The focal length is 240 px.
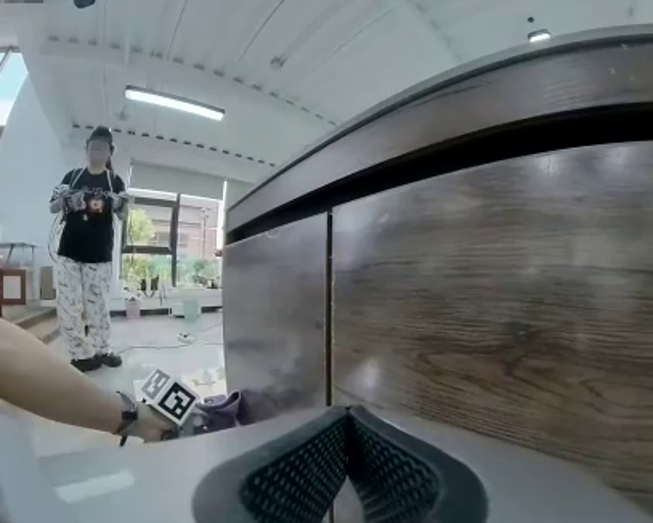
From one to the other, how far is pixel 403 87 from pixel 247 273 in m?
3.25

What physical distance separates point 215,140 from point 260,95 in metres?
1.59

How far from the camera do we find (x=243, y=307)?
1.496 feet

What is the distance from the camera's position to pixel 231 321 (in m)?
0.51

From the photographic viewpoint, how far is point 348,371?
232 mm

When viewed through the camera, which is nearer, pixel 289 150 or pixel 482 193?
pixel 482 193

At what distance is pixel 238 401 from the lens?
461 mm

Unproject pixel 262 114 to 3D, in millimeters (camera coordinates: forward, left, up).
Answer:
(3307, 957, 2153)

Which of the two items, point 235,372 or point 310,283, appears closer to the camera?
point 310,283

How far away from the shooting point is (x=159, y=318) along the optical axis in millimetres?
3198

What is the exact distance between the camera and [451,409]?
14.5 centimetres

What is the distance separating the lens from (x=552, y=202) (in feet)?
0.36

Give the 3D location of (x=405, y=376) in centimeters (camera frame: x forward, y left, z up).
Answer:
(18.0, -6.4, -9.5)

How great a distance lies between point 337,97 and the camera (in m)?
2.90

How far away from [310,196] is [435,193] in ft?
0.56

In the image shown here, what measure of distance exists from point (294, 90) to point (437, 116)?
337.7 centimetres

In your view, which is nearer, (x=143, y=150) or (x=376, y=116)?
(x=376, y=116)

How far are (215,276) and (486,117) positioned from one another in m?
4.97

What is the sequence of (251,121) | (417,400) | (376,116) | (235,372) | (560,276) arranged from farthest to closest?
1. (251,121)
2. (235,372)
3. (376,116)
4. (417,400)
5. (560,276)

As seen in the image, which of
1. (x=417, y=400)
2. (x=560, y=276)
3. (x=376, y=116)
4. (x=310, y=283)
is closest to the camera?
(x=560, y=276)

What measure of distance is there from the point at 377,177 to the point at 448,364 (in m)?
0.18

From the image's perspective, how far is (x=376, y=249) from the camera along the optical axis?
21.7cm

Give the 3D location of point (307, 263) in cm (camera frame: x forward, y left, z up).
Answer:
(29.9, 2.4, -0.3)
